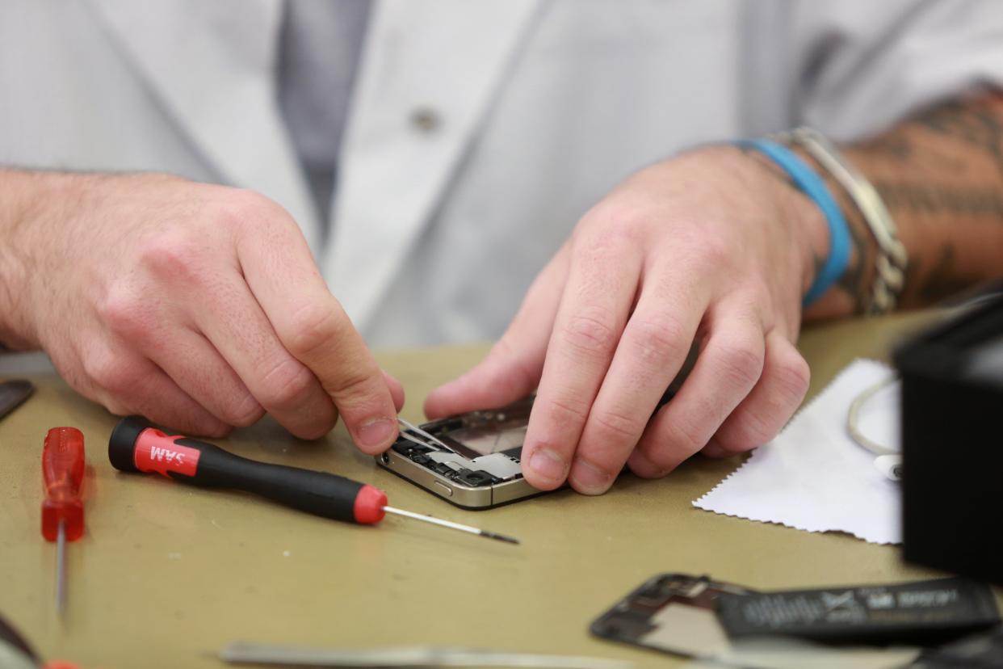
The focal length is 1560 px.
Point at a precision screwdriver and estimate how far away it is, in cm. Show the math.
Location: (256, 477)
Endpoints: (108, 440), (518, 543)
Span in pixels = √((518 - 108)² + (543 - 440)²) = 423 px
True span ≈ 15.3 cm
Distance = focal length × true span / span in pixels = 1560 × 15.3 / 423 = 56.4 cm
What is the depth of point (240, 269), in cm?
60.2
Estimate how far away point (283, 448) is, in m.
0.623
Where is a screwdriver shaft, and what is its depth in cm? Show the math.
Location: (451, 524)
Endpoints: (383, 507), (518, 541)
Span in pixels = √((518 - 383)² + (541 - 507)²) = 139 px
True span ≈ 4.8 cm
Distance = focal length × true span / span in pixels = 1560 × 4.8 / 139 = 53.9 cm
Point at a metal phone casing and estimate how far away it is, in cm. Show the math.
Location: (455, 487)
Endpoints: (376, 461), (541, 494)
Span in pixels = √((541 - 376)² + (494 - 461)²) = 168 px
True span ≈ 6.1 cm
Distance = focal length × true span / span in pixels = 1560 × 6.1 / 168 = 56.6 cm
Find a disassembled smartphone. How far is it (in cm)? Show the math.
Location: (670, 616)
Endpoints: (592, 624), (750, 592)
Span in pixels = √((750 - 592)² + (624 - 592)²) = 161 px
True span ≈ 5.1 cm
Distance = focal length × true span / span in pixels = 1560 × 5.1 / 161 = 49.4 cm
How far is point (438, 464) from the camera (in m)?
0.583
